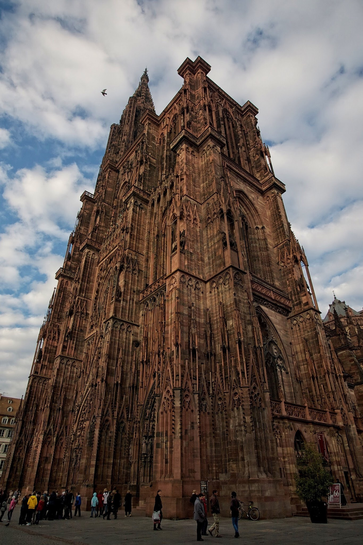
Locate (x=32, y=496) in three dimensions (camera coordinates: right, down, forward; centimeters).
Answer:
(-592, 888, 1342)

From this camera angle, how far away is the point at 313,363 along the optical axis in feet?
69.3

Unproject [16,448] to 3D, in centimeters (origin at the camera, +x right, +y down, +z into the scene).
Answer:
(-1362, 1451, 2805)

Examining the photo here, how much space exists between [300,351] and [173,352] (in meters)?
10.2

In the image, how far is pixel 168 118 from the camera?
36.6 m

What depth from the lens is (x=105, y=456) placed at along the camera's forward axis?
18.6m

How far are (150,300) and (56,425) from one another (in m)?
13.1

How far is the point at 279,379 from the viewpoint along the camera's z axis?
2041 cm

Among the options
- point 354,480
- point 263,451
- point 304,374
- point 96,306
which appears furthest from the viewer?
point 96,306

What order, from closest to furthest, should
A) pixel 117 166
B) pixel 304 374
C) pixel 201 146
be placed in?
pixel 304 374
pixel 201 146
pixel 117 166

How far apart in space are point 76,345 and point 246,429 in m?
20.6

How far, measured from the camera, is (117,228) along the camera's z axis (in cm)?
3428

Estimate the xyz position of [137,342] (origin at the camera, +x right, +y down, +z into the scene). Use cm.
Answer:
(-299, 474, 2300)

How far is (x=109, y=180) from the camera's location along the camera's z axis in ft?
148

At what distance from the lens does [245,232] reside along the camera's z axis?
2742cm

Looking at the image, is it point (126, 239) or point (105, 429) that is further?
point (126, 239)

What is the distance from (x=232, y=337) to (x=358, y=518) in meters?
8.48

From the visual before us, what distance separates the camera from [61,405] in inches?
1087

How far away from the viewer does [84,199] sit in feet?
153

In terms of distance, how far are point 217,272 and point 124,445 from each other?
1128 centimetres

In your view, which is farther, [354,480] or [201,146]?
[201,146]

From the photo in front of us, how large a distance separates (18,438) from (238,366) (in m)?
22.7
